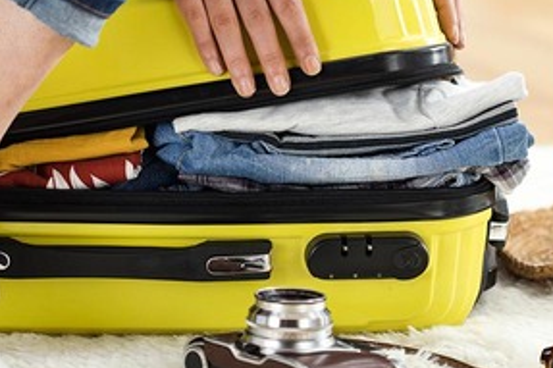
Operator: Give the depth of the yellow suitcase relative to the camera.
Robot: That's 1.81 m.
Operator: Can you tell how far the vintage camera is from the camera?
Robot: 1.69 m, roughly.
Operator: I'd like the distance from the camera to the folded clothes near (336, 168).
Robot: About 1.81 m.
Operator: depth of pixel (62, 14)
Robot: 1.67 m or so.
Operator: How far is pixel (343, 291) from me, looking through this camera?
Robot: Pixel (343, 291) sits about 1.82 m away.
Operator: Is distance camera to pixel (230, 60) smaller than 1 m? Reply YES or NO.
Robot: NO.
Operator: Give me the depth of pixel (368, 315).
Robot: It's roughly 1.83 m from the lens.
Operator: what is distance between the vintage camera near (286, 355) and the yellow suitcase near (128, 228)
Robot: Around 0.18 m, point to point.
